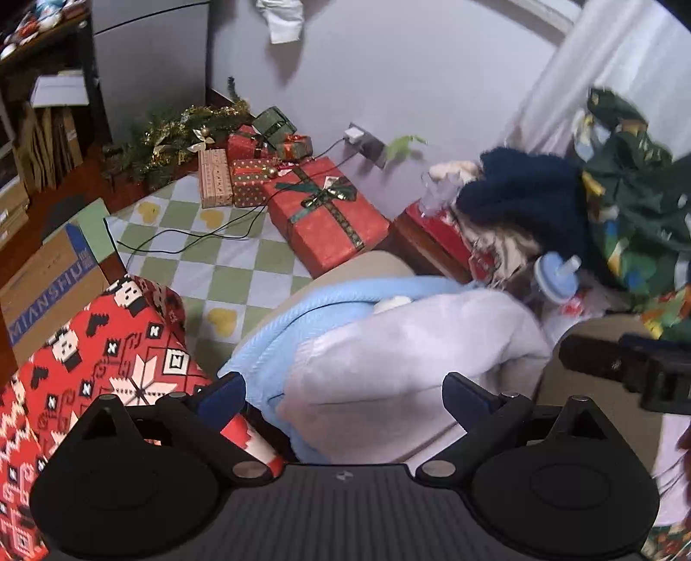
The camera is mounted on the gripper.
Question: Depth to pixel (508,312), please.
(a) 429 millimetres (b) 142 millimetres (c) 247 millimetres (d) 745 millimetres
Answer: (c) 247 millimetres

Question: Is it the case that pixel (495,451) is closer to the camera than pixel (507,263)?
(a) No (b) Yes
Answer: (b) Yes

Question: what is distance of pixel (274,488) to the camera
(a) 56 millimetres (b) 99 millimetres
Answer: (a) 56 millimetres

